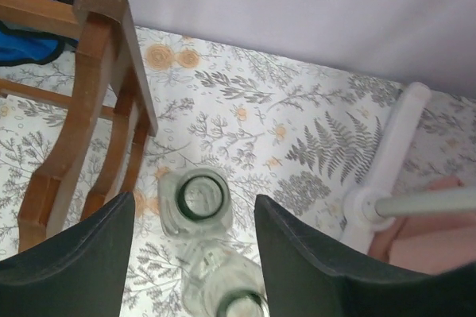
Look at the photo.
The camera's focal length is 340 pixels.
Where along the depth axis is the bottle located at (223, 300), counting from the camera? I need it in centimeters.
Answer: 17.6 cm
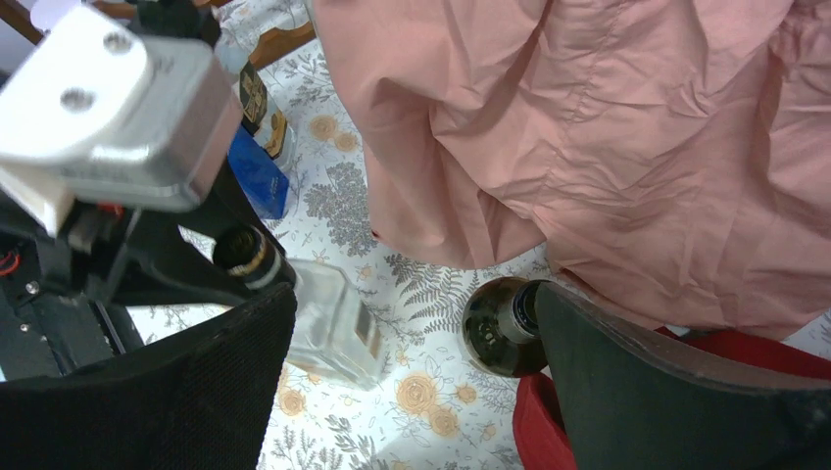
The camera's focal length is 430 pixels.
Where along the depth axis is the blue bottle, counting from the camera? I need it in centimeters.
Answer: 49.2 cm
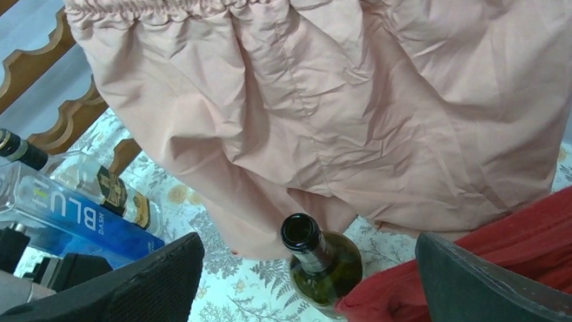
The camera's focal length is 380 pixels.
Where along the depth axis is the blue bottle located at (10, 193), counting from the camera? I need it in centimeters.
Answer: 37.3 cm
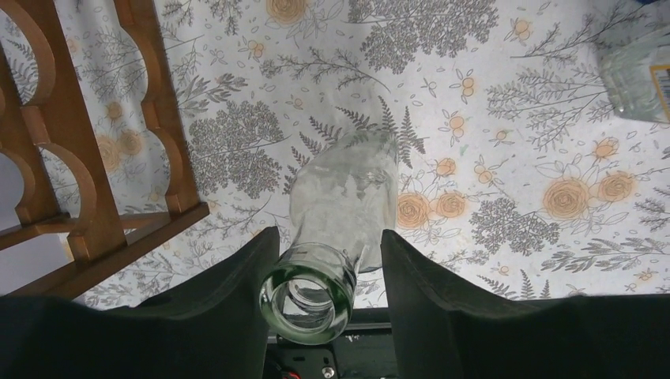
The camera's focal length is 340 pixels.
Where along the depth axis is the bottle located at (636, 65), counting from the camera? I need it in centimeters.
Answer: 24.3 cm
